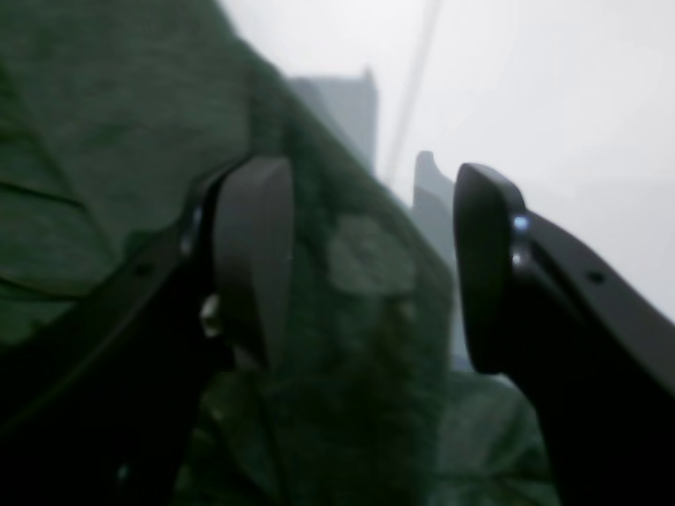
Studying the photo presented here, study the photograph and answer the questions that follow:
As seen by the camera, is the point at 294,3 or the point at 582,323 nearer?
the point at 582,323

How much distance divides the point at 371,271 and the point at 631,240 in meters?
0.099

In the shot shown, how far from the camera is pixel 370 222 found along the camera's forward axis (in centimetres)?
14.1

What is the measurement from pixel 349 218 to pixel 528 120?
6.7cm

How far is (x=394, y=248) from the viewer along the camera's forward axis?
14.2 centimetres

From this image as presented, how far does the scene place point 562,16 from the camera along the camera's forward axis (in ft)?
0.450

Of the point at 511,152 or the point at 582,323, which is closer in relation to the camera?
the point at 582,323

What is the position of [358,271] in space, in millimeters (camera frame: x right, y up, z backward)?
(7, -5, -143)

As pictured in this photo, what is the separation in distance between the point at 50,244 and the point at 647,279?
20.2 centimetres

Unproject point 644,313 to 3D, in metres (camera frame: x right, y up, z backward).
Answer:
(0.044, -0.009, -0.066)

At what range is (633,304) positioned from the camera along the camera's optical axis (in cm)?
6.8

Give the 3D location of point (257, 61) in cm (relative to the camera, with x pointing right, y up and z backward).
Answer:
(-2.2, 5.3, -13.3)

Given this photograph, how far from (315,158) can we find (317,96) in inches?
0.88

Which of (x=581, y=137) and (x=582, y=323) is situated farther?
(x=581, y=137)

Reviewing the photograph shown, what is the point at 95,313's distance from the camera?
72 mm

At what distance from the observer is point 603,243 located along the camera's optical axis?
16.8cm

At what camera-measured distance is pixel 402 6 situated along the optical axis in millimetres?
138

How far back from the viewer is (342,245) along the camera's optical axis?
0.142 metres

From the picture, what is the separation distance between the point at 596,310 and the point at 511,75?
0.102 metres

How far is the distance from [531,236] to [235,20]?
0.332ft

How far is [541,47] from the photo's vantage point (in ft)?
0.463
